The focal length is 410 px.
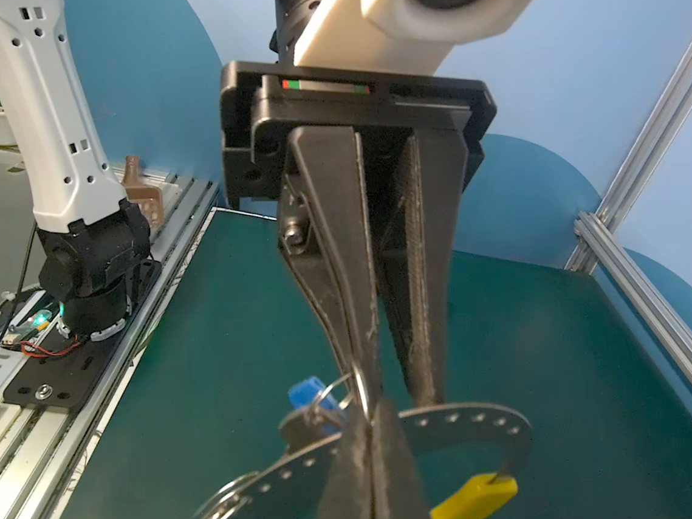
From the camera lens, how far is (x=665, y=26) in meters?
0.570

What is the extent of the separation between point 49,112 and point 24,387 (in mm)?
253

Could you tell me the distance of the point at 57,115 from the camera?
1.125 ft

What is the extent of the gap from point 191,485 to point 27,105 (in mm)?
337

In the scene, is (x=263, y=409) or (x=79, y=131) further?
(x=263, y=409)

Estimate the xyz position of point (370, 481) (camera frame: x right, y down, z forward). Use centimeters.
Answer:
(0.5, 3.8, 8.2)

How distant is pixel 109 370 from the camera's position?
467 mm

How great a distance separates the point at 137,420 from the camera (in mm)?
439

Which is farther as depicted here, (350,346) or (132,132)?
(132,132)

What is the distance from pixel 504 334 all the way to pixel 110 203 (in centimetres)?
54.8

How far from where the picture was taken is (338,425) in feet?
0.413

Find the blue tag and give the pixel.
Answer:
[309,397]

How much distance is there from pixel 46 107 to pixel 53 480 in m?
0.297

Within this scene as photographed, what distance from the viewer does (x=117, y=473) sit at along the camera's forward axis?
404 millimetres

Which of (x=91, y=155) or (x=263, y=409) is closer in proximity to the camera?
(x=91, y=155)

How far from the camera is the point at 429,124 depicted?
14.3 cm

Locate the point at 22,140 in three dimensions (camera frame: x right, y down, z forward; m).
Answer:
(-0.277, -0.096, 0.349)

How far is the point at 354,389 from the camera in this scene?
0.380 feet
